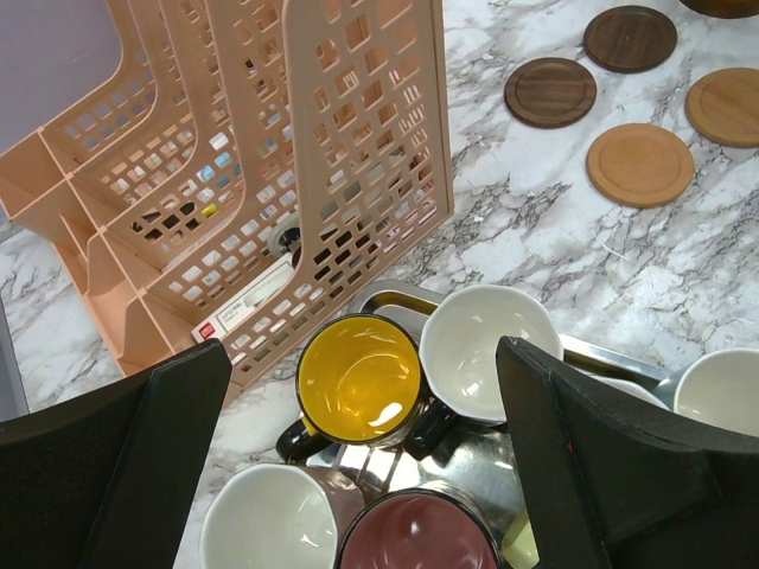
**Question:** Which way is the rimmed brown coaster near column 549, row 94 from the fingertips, left or right, and how far, in millimeters?
**Answer:** Right: 179 mm

**Question:** Gripper needs to go left or right to reach the tan coaster near column 638, row 162?
**Answer:** Right

**Question:** How far in the gripper's pointing direction does the tan coaster near column 638, row 162 lie beyond the fingertips, in millimeters?
**Answer:** 278 mm

**Question:** How far forward must the end effector still travel before its fingertips come level with the rimmed brown coaster near column 549, row 94, in millimeters?
**Answer:** 370 mm

**Question:** Determine the axial distance between the fingertips and the silver tray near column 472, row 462. [millimeters]
**Answer:** 45 mm

**Question:** Left/right offset of the silver tray with respect to the end effector, in millimeters?
**Answer:** Right: 76 mm

